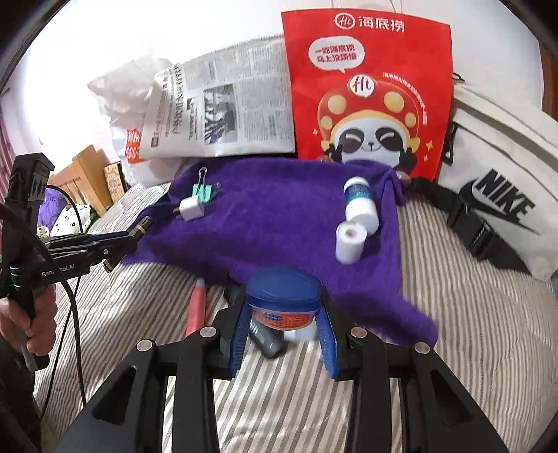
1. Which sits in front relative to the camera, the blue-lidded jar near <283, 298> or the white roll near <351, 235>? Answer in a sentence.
The nearer to the camera, of the blue-lidded jar near <283, 298> and the white roll near <351, 235>, is the blue-lidded jar.
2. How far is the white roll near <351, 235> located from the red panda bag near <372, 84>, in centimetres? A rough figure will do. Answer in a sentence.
The direct distance between the white roll near <351, 235> and the red panda bag near <372, 84> works out to 20 centimetres.
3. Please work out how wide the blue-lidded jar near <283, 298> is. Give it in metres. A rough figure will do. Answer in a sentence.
The width across the blue-lidded jar near <283, 298> works out to 0.03 metres.
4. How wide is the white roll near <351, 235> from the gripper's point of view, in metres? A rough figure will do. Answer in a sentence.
The physical width of the white roll near <351, 235> comes out to 0.03 metres.
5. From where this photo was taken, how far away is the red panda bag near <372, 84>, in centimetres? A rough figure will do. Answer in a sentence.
The red panda bag near <372, 84> is at a depth of 21 centimetres.
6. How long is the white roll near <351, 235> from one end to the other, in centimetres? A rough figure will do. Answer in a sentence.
The object referred to as the white roll near <351, 235> is roughly 4 centimetres long.
